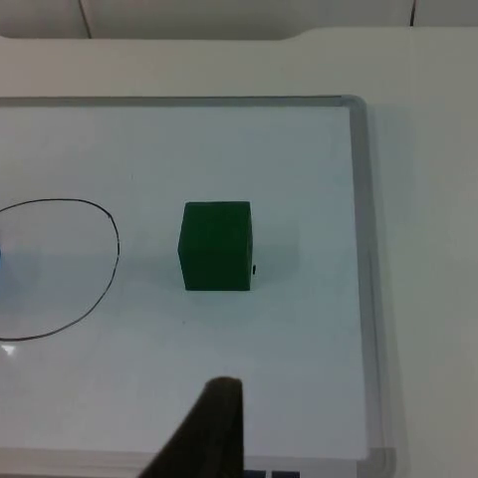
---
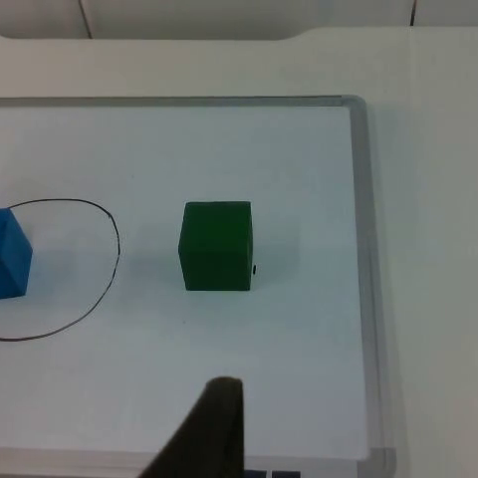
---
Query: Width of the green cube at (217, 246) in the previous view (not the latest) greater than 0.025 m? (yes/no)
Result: Yes.
